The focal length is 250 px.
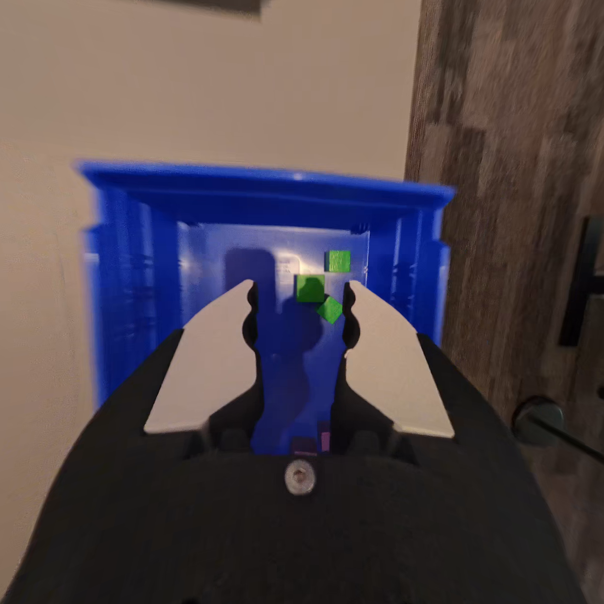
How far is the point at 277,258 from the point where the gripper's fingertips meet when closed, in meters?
0.111

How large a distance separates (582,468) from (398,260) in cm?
190.0

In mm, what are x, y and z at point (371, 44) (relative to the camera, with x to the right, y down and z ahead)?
(63, -234, 230)

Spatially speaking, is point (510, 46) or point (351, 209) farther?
point (510, 46)

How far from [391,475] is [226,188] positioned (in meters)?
0.162

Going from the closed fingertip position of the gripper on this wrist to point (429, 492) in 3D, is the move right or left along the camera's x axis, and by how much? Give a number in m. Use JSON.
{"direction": "right", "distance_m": 0.024}

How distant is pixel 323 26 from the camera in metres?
0.224

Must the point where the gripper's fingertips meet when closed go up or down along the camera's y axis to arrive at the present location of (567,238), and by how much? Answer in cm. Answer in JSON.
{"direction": "up", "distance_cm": 26.5}

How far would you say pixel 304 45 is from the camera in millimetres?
225

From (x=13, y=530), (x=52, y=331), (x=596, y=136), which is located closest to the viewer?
(x=52, y=331)

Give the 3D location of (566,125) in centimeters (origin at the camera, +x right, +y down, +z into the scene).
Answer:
(106.5, -71.0, 102.2)

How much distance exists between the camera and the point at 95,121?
8.51 inches

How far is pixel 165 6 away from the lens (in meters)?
0.209

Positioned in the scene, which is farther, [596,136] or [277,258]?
[596,136]

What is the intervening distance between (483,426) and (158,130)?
29.6cm

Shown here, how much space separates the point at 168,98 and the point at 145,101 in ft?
0.065

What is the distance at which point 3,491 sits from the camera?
0.252 metres

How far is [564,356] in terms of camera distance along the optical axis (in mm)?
1167

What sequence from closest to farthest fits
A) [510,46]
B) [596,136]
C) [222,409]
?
[222,409]
[510,46]
[596,136]

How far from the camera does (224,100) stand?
0.225 m

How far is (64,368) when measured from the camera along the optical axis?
243 millimetres

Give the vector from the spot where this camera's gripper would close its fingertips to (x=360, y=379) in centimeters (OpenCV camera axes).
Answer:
(1.7, 3.2, -6.9)

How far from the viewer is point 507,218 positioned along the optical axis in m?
1.051

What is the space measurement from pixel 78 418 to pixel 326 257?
0.955 feet

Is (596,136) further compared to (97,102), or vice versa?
(596,136)

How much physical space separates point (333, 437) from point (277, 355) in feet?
0.347

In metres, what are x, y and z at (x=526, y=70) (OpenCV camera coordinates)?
(0.866, -0.891, 0.976)
